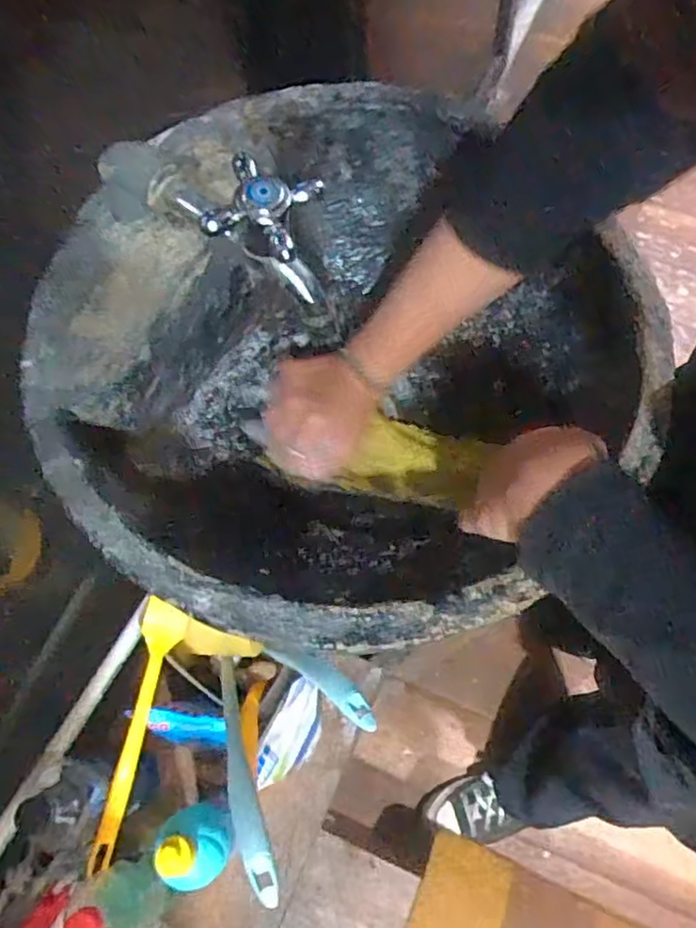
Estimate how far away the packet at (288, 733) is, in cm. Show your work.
Edge pixels: (316, 687), (259, 790)
Real span ≈ 13.1 cm
Span in pixels = sqrt((316 - 259)^2 + (790 - 687)^2) = 118 px
Focal length ≈ 640 px
Depth = focal length * real span / span in pixels = 640 * 13.1 / 118 = 71.1 cm
